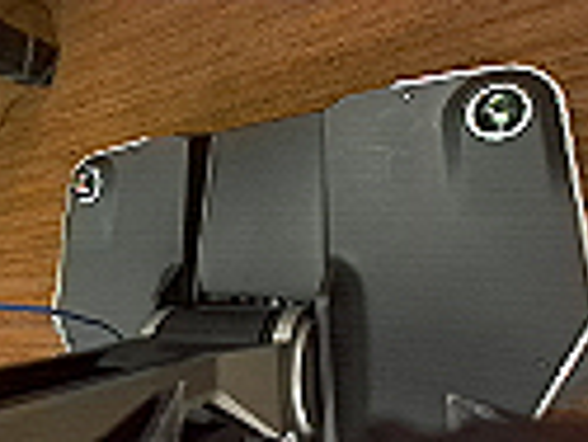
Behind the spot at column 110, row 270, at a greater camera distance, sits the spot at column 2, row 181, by 34.0 cm.
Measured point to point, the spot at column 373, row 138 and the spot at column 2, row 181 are 87.6 cm apart.
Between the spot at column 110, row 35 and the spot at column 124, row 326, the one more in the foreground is the spot at column 124, row 326.
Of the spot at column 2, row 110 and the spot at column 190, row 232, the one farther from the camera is the spot at column 2, row 110.
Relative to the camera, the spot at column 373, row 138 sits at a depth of 46.7 cm.
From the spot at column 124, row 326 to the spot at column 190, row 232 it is 15.3 cm.
